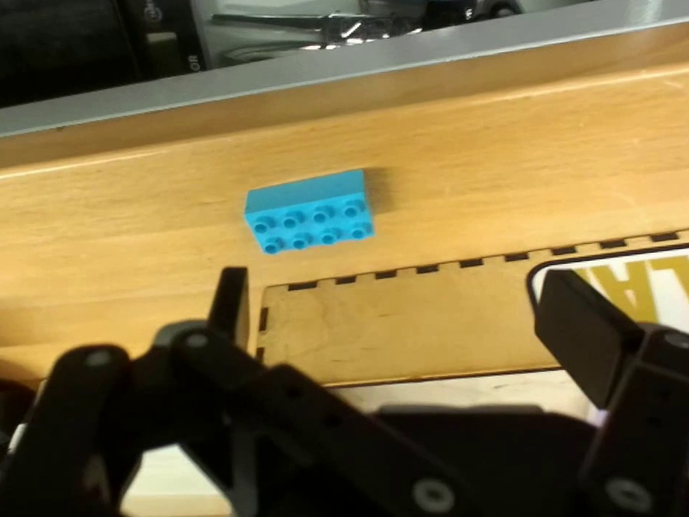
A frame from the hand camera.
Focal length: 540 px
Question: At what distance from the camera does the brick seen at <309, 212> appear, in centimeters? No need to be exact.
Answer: Close to 29 centimeters.

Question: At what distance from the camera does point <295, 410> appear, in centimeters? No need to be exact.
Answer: Close to 8 centimeters.

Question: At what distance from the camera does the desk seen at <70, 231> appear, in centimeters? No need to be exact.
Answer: Close to 33 centimeters.

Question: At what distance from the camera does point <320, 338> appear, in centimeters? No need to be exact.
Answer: Close to 33 centimeters.

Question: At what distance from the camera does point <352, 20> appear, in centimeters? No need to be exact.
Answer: Close to 36 centimeters.

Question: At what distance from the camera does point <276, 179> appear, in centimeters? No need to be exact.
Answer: Close to 30 centimeters.

